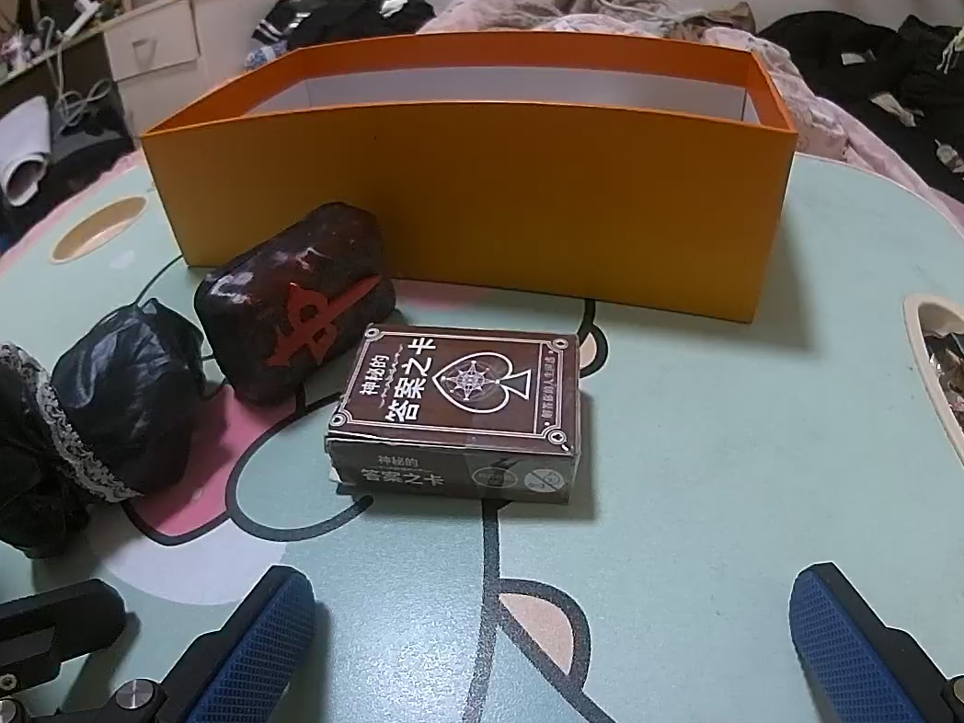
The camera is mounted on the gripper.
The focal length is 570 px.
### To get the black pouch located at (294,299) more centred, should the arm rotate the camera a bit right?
no

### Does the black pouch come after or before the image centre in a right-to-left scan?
after

